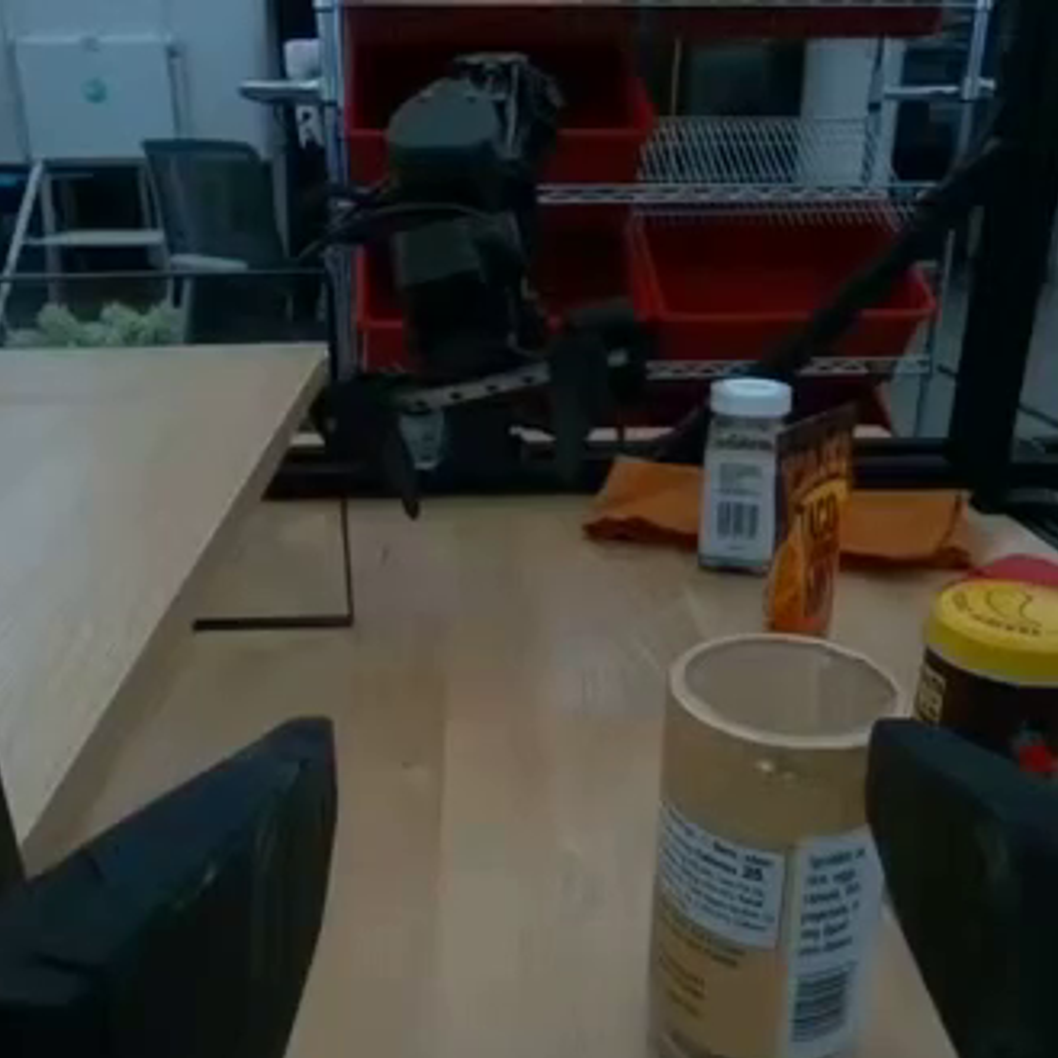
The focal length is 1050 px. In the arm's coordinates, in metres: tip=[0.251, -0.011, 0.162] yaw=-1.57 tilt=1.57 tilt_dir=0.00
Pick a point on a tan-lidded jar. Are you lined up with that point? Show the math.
Tan-lidded jar: at (779, 702)
Going straight down, the gripper lands at: (599, 980)
Gap right in the image ≈ 0.060 m
Gap up in the image ≈ 0.153 m
Image right, in the arm's axes = (cos(yaw), sin(yaw)) = (cos(-1.57), sin(-1.57)) = (0.001, -1.000)
Image up, in the arm's axes = (-sin(yaw), cos(yaw)) = (1.000, 0.001)
Move = gap right * image right + gap up * image up = 0.060 * (0.001, -1.000) + 0.153 * (1.000, 0.001) = (0.153, -0.060) m
New position = tip + move = (0.251, -0.011) + (0.153, -0.060) = (0.404, -0.071) m
Distance to move = sqrt(0.153^2 + (-0.060)^2) = 0.164 m
Lined up (within 0.02 m)? 0.164 >= 0.02, so no
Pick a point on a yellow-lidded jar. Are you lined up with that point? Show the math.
Yellow-lidded jar: at (1014, 638)
Going straight down, the gripper lands at: (599, 980)
Gap right in the image ≈ 0.129 m
Gap up in the image ≈ 0.172 m
Image right, in the arm's axes = (cos(yaw), sin(yaw)) = (cos(-1.57), sin(-1.57)) = (0.001, -1.000)
Image up, in the arm's axes = (-sin(yaw), cos(yaw)) = (1.000, 0.001)
Move = gap right * image right + gap up * image up = 0.129 * (0.001, -1.000) + 0.172 * (1.000, 0.001) = (0.172, -0.129) m
New position = tip + move = (0.251, -0.011) + (0.172, -0.129) = (0.423, -0.140) m
Distance to move = sqrt(0.172^2 + (-0.129)^2) = 0.215 m
Lined up (within 0.02 m)? 0.215 >= 0.02, so no
